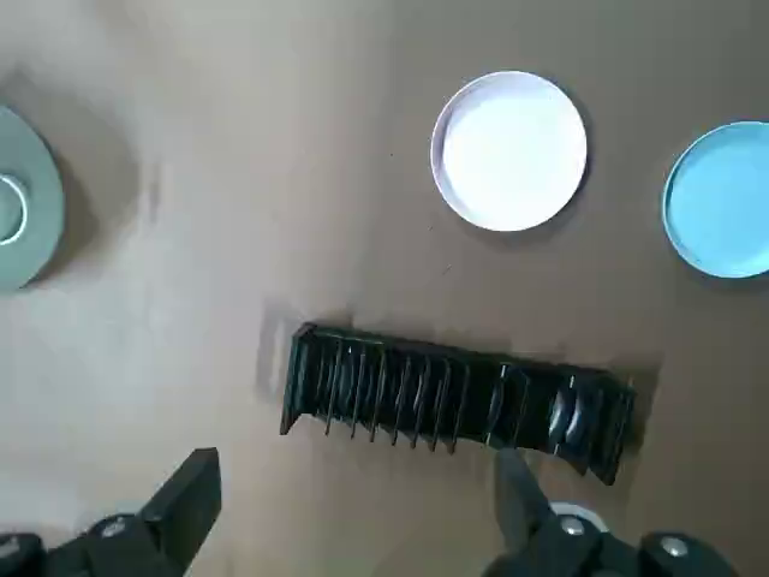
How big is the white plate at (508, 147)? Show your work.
Physical span ≈ 18.7 cm
Opposite edges: (508, 71), (508, 230)
Span in the image = 230 - 71 = 159 px
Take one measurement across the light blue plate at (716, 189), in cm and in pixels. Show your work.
Physical span ≈ 17.8 cm
Opposite edges: (715, 129), (715, 275)
Span in the image = 275 - 129 = 146 px
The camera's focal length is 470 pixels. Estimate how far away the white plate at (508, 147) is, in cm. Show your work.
Distance from the camera = focal length × physical span / span in the image = 470 × 18.7 / 159 = 55.3 cm
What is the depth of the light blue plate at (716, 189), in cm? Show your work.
Distance from the camera = focal length × physical span / span in the image = 470 × 17.8 / 146 = 57.3 cm
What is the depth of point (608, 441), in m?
0.546
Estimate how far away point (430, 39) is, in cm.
54.8
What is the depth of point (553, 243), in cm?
57.9
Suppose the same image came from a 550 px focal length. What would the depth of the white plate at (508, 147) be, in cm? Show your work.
Distance from the camera = focal length × physical span / span in the image = 550 × 18.7 / 159 = 64.7 cm
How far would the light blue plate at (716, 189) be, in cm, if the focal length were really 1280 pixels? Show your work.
Distance from the camera = focal length × physical span / span in the image = 1280 × 17.8 / 146 = 156.1 cm
